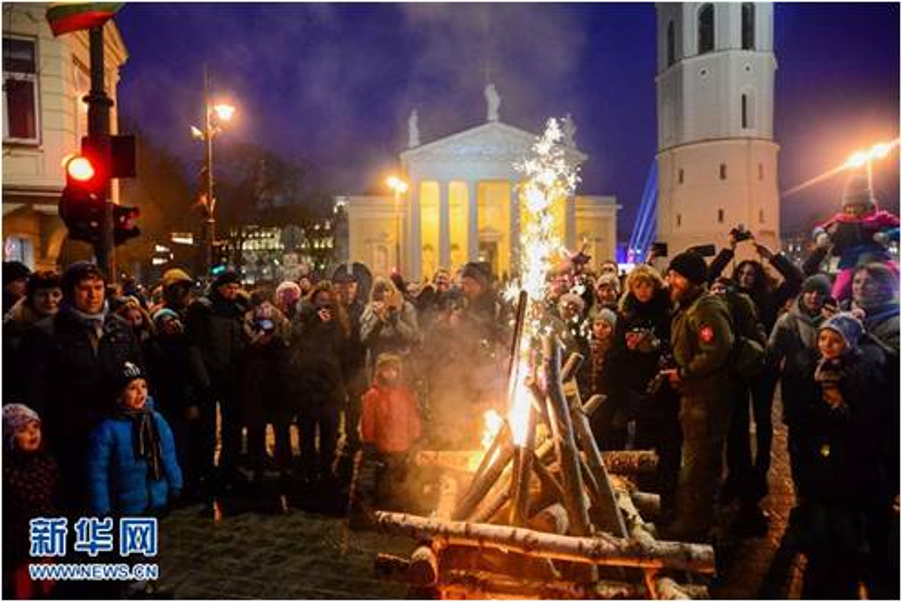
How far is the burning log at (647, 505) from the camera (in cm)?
497.7
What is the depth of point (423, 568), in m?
3.92
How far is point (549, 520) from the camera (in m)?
4.23
